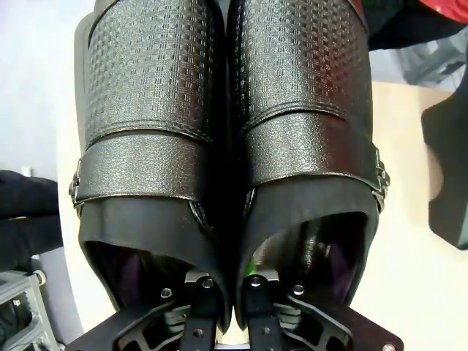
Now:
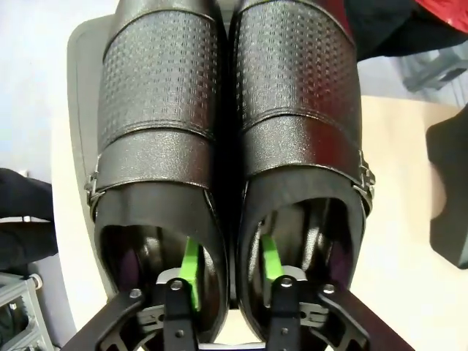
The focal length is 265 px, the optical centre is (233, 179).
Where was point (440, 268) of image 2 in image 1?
[440, 252]
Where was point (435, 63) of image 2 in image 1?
[434, 57]
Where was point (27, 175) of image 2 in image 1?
[31, 173]
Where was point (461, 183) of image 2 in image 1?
[457, 164]
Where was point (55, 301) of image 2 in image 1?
[59, 297]
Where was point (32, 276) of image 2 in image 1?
[36, 272]
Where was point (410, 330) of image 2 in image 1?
[412, 314]
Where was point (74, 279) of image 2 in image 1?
[78, 263]
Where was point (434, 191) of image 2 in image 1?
[431, 173]
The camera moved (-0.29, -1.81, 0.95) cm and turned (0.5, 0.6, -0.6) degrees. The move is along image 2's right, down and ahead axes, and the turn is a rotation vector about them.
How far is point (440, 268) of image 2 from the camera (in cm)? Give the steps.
Same point in image 1: (440, 252)
Lens distortion: too large to triangulate
Depth ≈ 28.5 cm
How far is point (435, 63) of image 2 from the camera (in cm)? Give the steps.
Same point in image 1: (434, 57)
Lens distortion: too large to triangulate
Depth ≈ 97.7 cm
